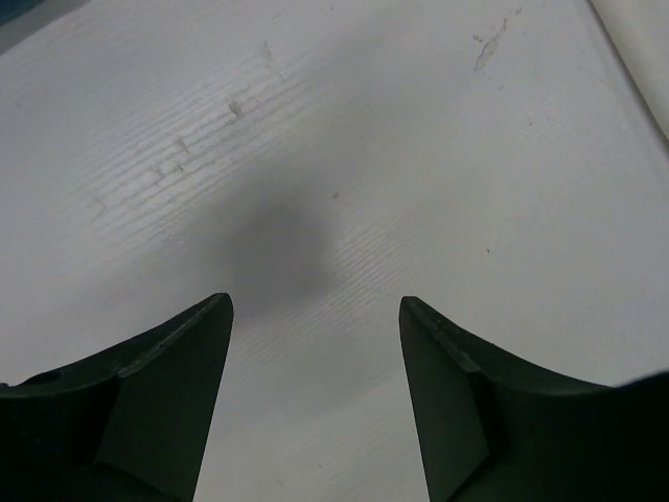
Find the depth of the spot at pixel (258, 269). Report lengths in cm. 20.8 centimetres.
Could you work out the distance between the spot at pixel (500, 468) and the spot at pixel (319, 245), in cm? 15.4 centimetres.
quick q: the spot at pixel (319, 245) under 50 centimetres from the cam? Yep.
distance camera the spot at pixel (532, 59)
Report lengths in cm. 21.1 centimetres.
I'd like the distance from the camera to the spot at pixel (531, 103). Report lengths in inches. 8.5 inches.
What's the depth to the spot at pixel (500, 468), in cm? 6.6 centimetres.
